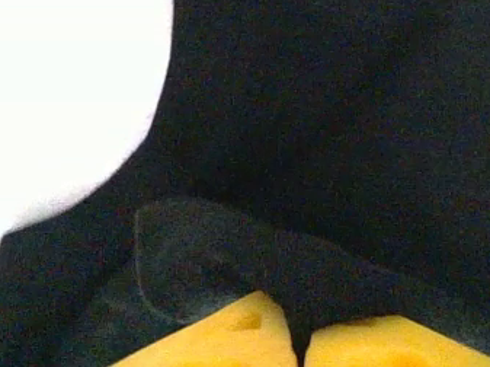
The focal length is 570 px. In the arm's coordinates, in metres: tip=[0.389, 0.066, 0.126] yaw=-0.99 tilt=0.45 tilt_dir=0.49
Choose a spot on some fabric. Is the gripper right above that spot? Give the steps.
Fabric: pixel (463, 48)
Where the gripper would land: (291, 218)
Gap right in the picture ≈ 0.058 m
Gap up in the picture ≈ 0.054 m
Picture right, in the arm's axes = (cos(yaw), sin(yaw)) = (cos(-0.99), sin(-0.99)) = (0.549, -0.836)
Picture up, in the arm's axes = (-sin(yaw), cos(yaw)) = (0.836, 0.549)
Move = gap right × picture right + gap up × picture up = 0.058 × (0.549, -0.836) + 0.054 × (0.836, 0.549) = (0.077, -0.019) m
Goal = tip + move = (0.389, 0.066) + (0.077, -0.019) = (0.466, 0.047) m
Distance to move = √(0.077² + (-0.019)²) = 0.079 m
Lined up (within 0.02 m)? 0.079 ≥ 0.02, so no
